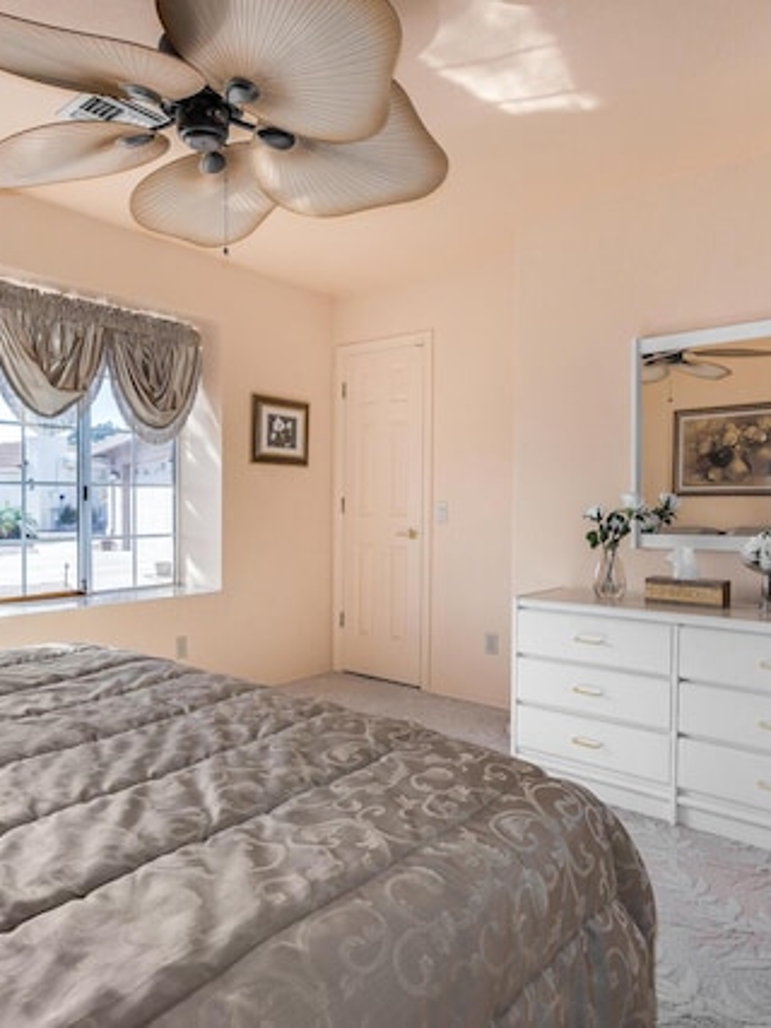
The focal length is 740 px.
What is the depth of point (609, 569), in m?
3.062
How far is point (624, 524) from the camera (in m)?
3.086
